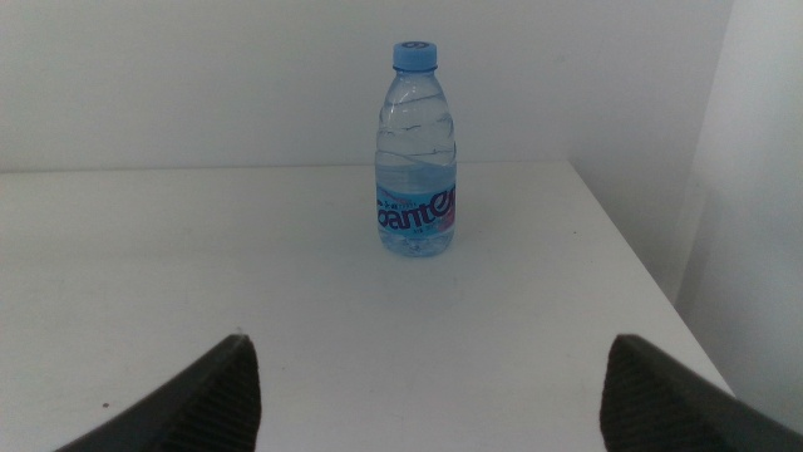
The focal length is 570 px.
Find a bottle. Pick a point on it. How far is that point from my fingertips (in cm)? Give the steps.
Where the fingertips would meet: at (433, 376), depth ≈ 11.9 cm
Bottle: at (417, 151), depth ≈ 41.8 cm
Forward = object depth - fingertip depth = 41.8 - 11.9 = 29.9 cm
Right of the fingertips ≈ 0.5 cm
Down from the fingertips ≈ -8.6 cm
Straight-line distance = √(forward² + right² + down²) = √(29.9² + 0.5² + (-8.6)²) = 31.1 cm
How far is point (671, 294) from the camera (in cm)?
69.8
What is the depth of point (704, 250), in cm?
62.4
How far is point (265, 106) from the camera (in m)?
0.602
